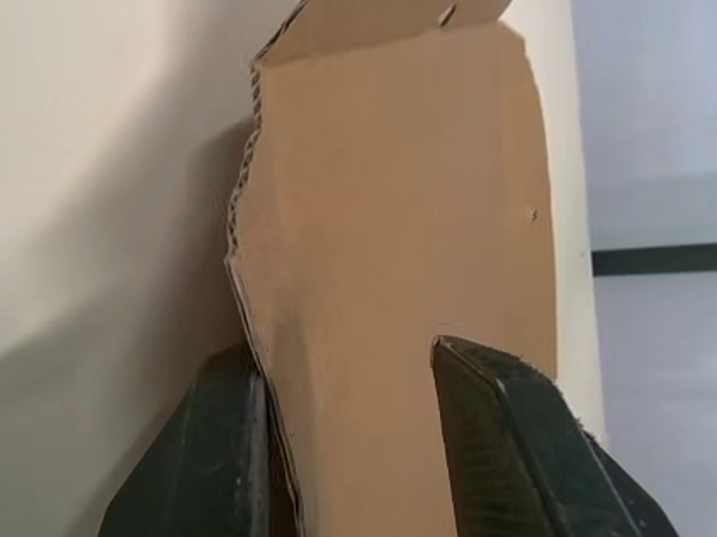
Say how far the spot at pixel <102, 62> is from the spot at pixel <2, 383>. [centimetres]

4.6

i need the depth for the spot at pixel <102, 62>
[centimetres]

9.2

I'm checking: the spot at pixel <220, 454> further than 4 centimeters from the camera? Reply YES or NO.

YES

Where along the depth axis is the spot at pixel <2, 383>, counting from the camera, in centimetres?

7.6

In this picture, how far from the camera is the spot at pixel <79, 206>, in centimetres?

8.6

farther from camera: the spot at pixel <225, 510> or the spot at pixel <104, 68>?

spot at pixel <104, 68>

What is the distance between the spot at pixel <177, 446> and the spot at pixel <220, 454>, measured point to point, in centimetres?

0.5

